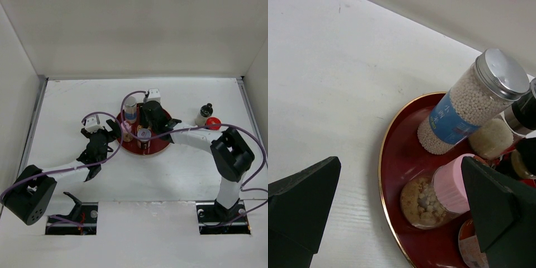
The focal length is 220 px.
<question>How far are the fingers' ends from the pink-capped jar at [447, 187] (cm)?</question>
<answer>Approx. 6.0 centimetres</answer>
